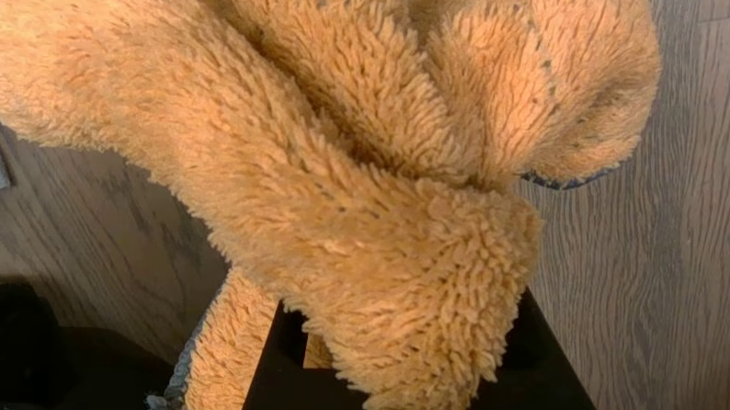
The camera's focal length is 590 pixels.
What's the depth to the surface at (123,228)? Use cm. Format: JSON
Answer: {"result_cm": 48.3}
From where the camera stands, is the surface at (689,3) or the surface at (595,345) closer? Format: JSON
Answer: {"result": "surface at (689,3)"}
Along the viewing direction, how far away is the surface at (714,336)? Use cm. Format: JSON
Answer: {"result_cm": 53.9}
